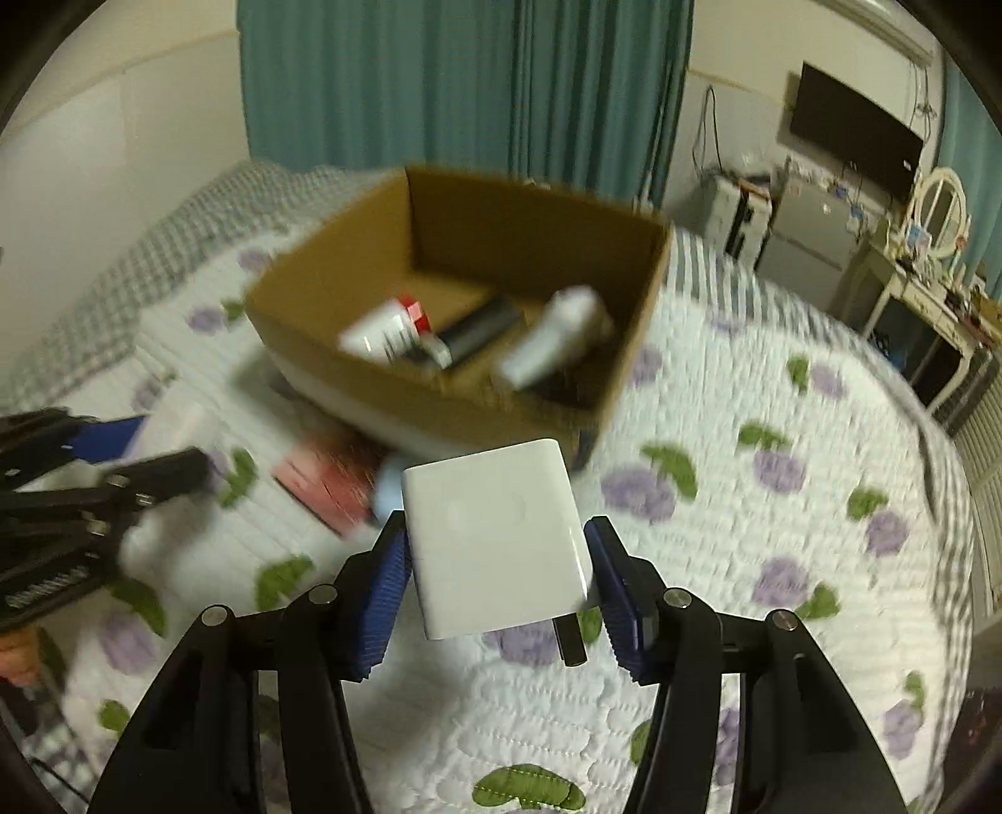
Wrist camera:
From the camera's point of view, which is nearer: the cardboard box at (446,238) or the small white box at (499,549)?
Checking the cardboard box at (446,238) against the small white box at (499,549), the one with less depth is the small white box.

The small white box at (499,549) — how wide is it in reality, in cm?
A gripper closing on the small white box at (499,549) needs an opening of about 4.6 centimeters.

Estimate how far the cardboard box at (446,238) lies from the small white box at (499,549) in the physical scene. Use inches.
The distance from the small white box at (499,549) to the cardboard box at (446,238) is 11.8 inches.

